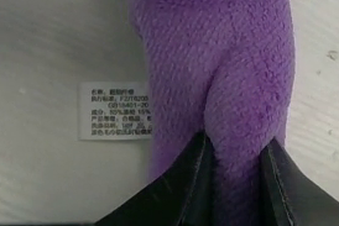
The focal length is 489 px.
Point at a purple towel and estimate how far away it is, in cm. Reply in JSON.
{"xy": [200, 20], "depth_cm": 13.0}
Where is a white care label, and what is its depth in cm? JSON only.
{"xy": [114, 111], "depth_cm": 17.3}
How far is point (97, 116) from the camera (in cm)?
17.1
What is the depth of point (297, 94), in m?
0.19
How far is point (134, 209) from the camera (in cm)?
8.8
